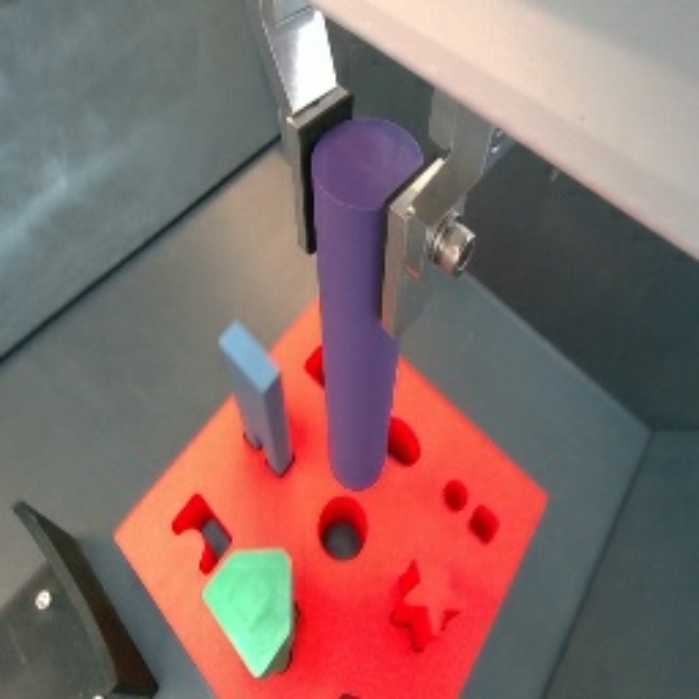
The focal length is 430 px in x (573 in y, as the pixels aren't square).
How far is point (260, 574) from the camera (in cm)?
20.1
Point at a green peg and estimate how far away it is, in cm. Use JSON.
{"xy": [252, 604], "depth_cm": 19.6}
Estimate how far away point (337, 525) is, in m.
0.354
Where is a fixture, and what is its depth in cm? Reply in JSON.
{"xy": [72, 632], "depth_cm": 31.6}
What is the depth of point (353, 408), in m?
0.189
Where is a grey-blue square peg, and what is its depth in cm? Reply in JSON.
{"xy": [260, 397], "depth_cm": 25.0}
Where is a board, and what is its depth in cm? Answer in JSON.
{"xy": [506, 561], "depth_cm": 30.6}
